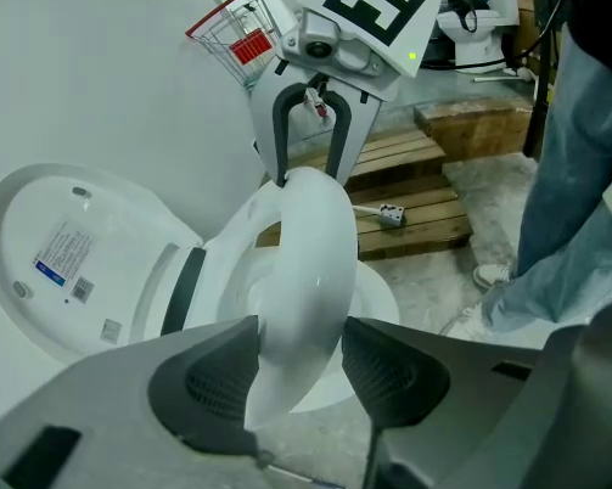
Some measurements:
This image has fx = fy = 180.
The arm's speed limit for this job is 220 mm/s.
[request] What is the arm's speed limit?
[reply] The arm's speed limit is 220 mm/s.
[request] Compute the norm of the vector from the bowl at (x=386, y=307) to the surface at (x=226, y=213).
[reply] 778 millimetres.
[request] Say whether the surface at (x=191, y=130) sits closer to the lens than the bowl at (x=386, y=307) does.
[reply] No.
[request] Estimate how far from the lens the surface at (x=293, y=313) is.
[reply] 90 millimetres.
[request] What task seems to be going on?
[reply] Handling a toilet seat
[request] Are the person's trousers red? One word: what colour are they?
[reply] Blue
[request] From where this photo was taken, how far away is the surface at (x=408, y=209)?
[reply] 716 millimetres.
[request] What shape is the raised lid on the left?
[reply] A rounded oval
